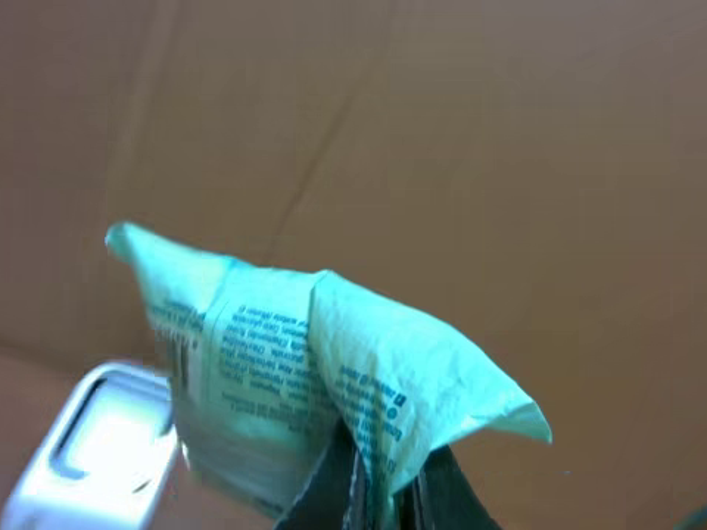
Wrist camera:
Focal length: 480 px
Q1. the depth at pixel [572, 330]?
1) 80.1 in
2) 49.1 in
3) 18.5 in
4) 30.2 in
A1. 3

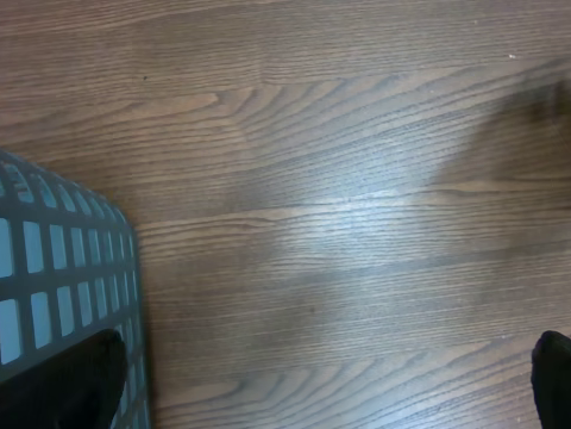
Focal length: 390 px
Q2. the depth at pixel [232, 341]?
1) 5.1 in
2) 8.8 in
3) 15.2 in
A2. 3

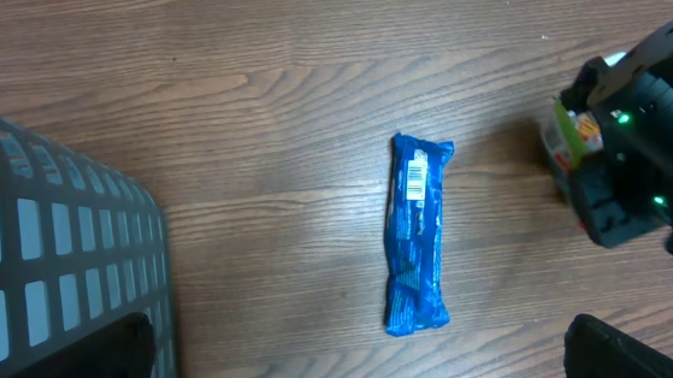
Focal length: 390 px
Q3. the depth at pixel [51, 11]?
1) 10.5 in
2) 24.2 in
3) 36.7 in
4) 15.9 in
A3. 4

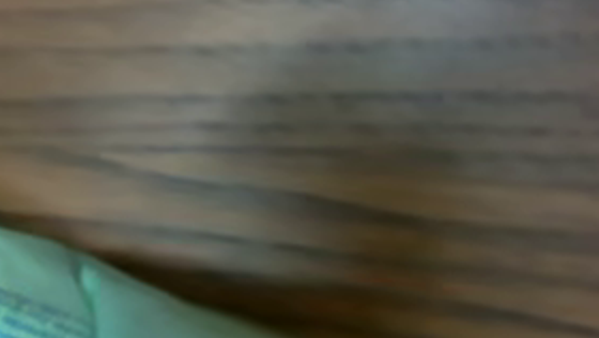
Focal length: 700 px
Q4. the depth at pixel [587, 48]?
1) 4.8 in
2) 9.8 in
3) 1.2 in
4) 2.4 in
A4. 1

